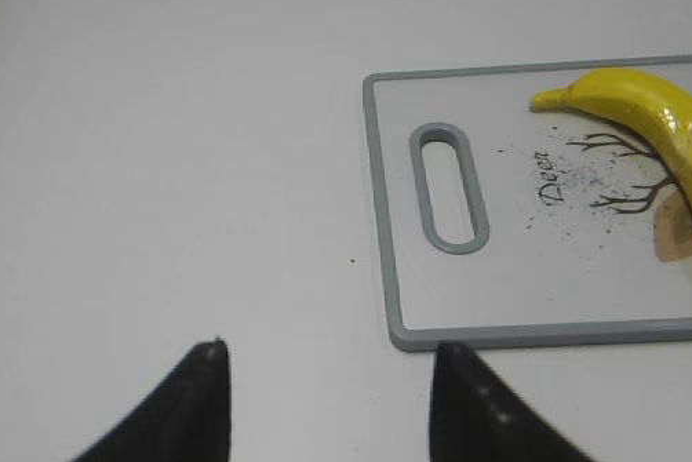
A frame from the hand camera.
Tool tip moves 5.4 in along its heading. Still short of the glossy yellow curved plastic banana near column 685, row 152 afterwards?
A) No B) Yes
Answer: B) Yes
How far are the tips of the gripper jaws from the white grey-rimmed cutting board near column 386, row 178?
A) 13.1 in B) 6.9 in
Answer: A) 13.1 in
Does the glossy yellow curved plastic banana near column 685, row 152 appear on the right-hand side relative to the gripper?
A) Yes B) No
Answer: A) Yes
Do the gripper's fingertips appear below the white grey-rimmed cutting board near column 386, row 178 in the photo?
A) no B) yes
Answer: B) yes
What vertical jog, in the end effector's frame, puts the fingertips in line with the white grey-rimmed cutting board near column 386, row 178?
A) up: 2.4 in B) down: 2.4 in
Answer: B) down: 2.4 in
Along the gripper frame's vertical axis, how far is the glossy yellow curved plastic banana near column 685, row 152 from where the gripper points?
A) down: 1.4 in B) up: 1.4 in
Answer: A) down: 1.4 in
